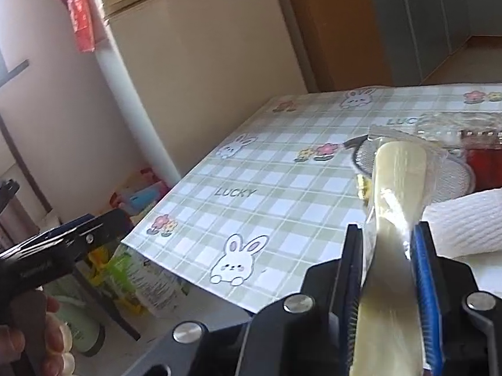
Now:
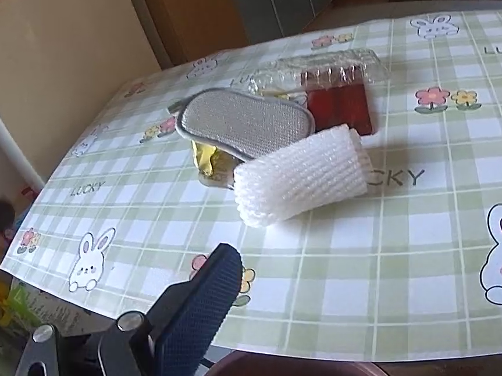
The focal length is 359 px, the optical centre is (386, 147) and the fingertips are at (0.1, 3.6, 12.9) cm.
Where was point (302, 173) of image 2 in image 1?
[468, 225]
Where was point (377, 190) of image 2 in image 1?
out of view
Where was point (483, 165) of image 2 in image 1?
out of view
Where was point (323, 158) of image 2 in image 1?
[486, 215]
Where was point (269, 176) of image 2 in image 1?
[439, 224]
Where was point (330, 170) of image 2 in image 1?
[490, 226]
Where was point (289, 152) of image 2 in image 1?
[457, 205]
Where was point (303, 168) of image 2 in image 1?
[469, 221]
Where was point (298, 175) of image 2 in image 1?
[464, 226]
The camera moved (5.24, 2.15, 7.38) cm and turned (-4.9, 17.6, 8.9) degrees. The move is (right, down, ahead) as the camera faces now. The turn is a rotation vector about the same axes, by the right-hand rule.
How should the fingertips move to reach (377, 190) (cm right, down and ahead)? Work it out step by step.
Same point in image 1: out of view, so can't triangulate
Depth ≈ 33.6 cm
Right of the camera = (x - centre x) · depth / focal length = (377 - 386) · 33.6 / 359 = -0.8 cm
Down from the camera = (y - centre y) · depth / focal length = (190 - 147) · 33.6 / 359 = 4.0 cm
Offset = (right, down, depth) - fingertips = (-0.8, 4.0, 33.6) - (0.1, 3.6, 12.9) = (-0.9, 0.4, 20.7) cm
Is that point where the fingertips would close? no
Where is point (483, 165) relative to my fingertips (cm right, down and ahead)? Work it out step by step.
Same point in image 1: out of view, so can't triangulate
Depth ≈ 33.9 cm
Right of the camera ≈ 9.4 cm
Down from the camera ≈ 1.8 cm
Offset = (right, down, depth) - fingertips = (9.4, 1.8, 33.9) - (0.1, 3.6, 12.9) = (9.3, -1.8, 21.0) cm
Is that point where the fingertips would close? no
